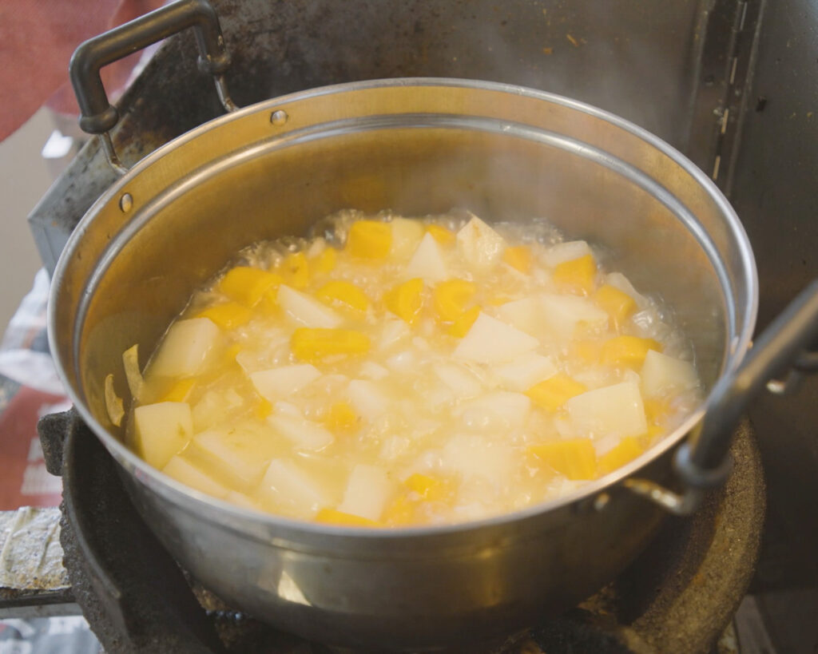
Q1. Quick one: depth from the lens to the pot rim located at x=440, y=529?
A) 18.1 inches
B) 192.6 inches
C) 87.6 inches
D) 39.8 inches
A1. A)

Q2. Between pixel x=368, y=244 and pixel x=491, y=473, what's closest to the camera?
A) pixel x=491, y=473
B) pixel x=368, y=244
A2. A)

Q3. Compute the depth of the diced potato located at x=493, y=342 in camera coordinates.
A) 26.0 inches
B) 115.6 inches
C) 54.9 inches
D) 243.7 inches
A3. A)

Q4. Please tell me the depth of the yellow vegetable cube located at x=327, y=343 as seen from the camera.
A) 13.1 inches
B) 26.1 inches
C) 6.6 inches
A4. B)

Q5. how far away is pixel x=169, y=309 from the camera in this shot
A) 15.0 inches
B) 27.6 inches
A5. B)

